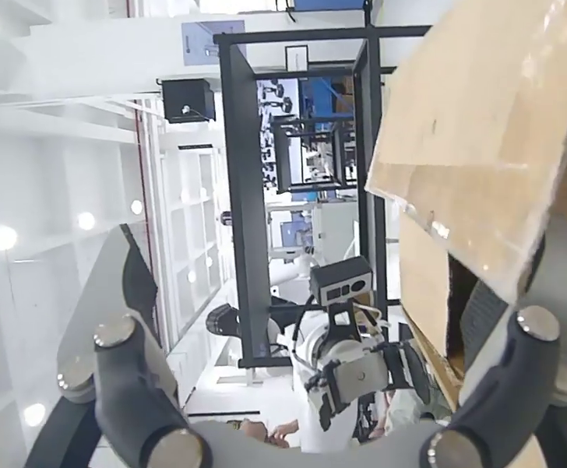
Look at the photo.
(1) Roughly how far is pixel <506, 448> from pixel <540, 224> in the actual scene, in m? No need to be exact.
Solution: 0.05m
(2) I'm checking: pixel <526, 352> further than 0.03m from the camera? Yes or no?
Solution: yes
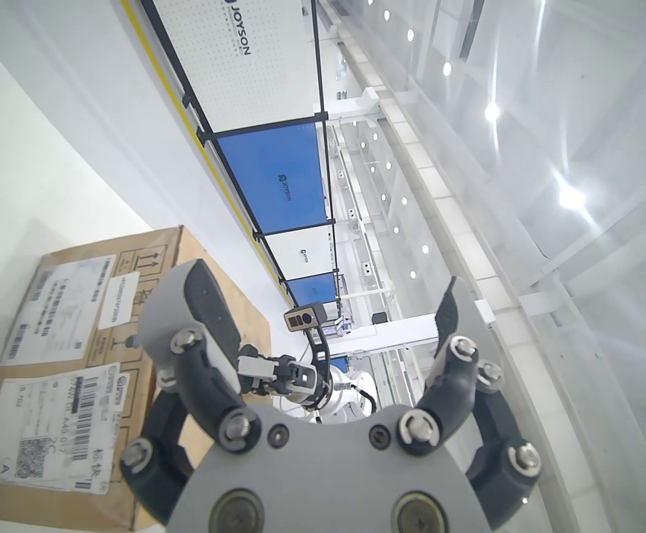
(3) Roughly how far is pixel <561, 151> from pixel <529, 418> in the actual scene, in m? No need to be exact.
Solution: 7.91m
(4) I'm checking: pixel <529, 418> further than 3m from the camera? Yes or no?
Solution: yes
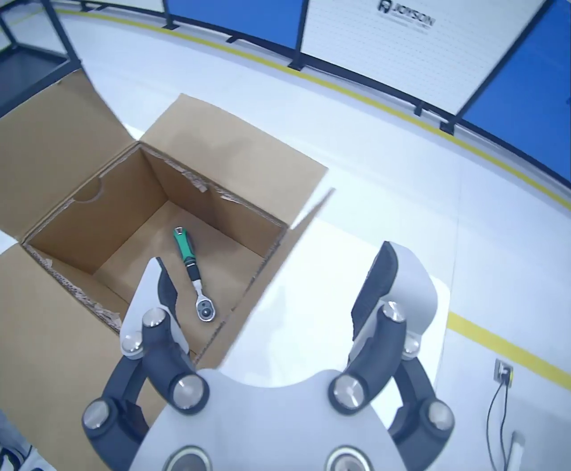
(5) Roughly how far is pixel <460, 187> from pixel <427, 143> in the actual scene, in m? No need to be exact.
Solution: 0.46m
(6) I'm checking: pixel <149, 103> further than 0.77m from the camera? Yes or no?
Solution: yes
